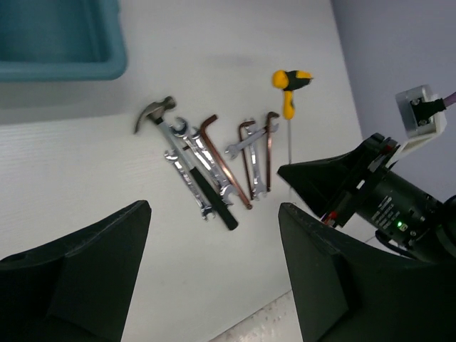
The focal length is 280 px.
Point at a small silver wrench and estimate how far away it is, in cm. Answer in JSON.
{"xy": [172, 156], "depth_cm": 43.7}
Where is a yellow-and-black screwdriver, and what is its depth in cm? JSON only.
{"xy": [288, 81], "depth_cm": 30.7}
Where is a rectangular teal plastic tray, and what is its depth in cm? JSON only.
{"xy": [53, 39], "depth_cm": 34.8}
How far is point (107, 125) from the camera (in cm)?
39.1
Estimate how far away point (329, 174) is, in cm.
29.6
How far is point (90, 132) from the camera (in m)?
0.378
